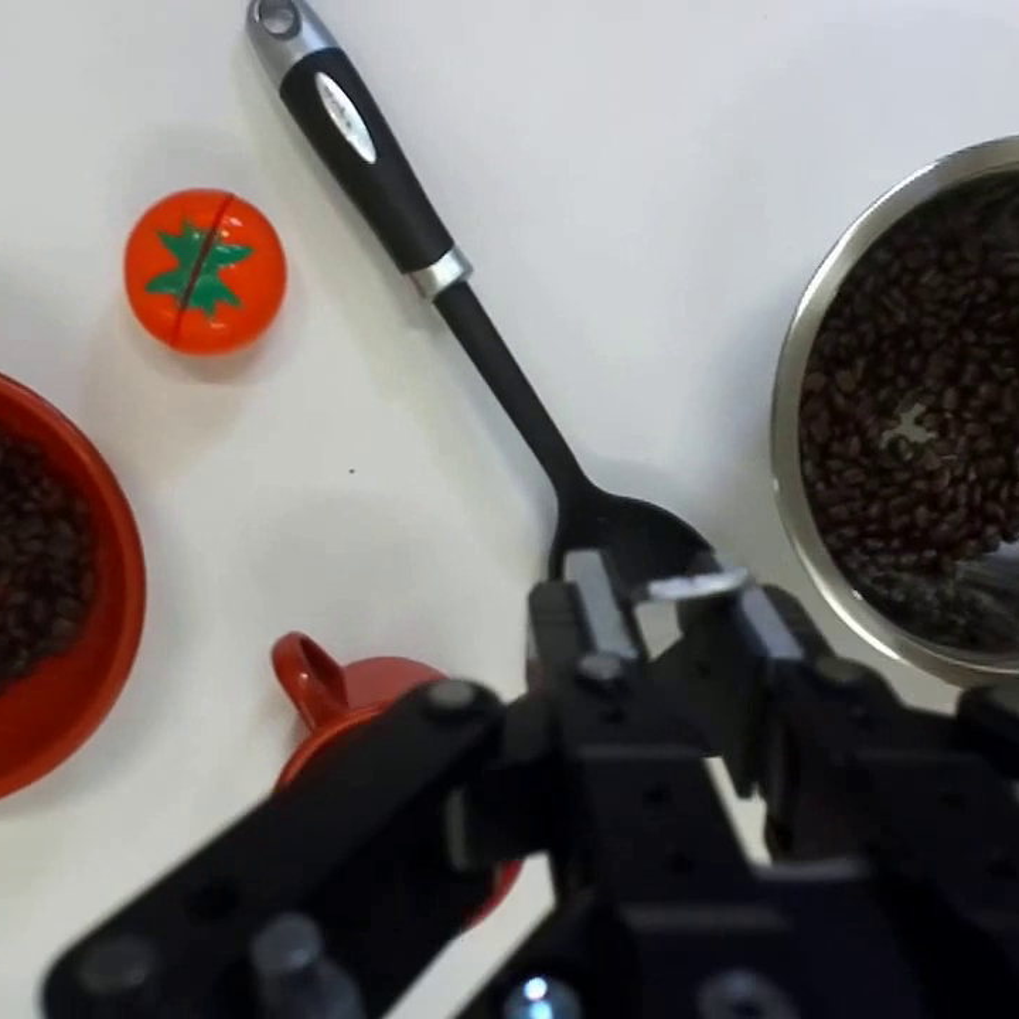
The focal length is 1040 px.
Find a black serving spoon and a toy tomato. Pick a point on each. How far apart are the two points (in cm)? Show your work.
Black serving spoon: pixel (653, 547), depth ≈ 41.3 cm
Toy tomato: pixel (207, 256), depth ≈ 36.4 cm
Gap across the image ≈ 19.5 cm
Depth gap = 41.3 - 36.4 = 4.9 cm
Total distance = sqrt(gap across the image^2 + depth gap^2) = sqrt(19.5^2 + 4.9^2) = 20.1 cm
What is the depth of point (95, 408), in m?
0.407
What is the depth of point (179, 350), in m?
0.383
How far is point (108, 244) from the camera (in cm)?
40.1
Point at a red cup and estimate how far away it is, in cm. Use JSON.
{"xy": [370, 677], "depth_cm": 41.3}
